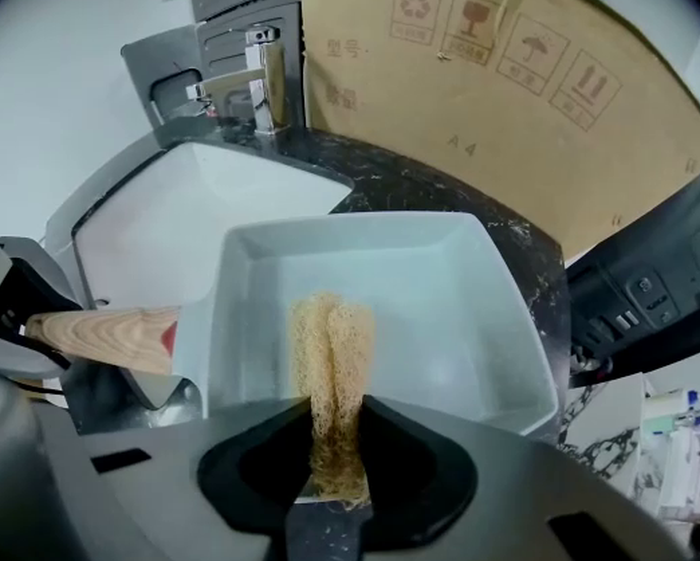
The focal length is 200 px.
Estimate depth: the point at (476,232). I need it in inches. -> Depth: 6.0 inches.
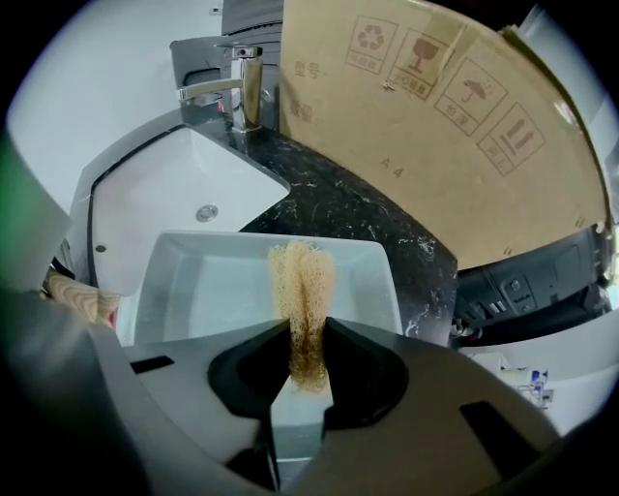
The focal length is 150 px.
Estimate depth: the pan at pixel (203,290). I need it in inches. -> Depth: 4.3 inches.
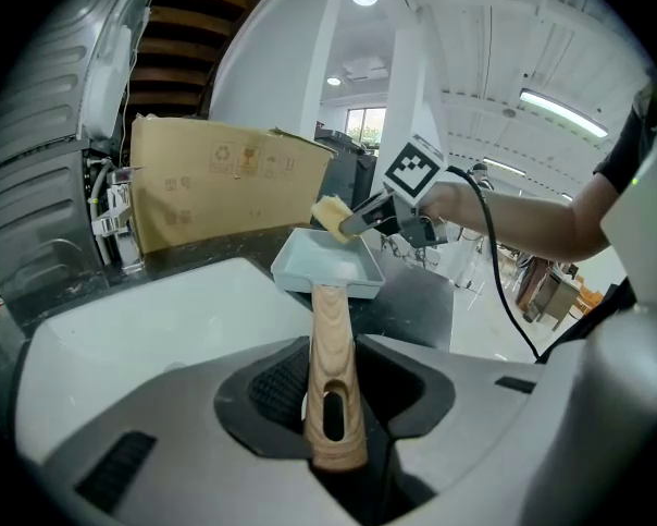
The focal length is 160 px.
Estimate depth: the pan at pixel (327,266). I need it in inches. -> Depth: 12.4 inches.
